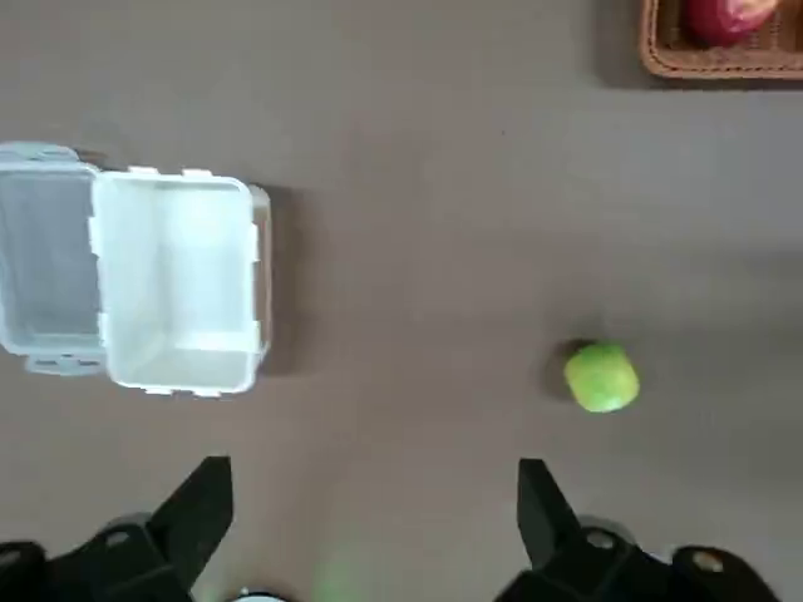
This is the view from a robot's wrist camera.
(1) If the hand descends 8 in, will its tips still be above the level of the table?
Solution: Yes
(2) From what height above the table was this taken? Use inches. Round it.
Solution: ~23 in
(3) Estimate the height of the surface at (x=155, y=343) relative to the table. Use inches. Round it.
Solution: ~1 in
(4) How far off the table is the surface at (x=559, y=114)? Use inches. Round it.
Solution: ~0 in
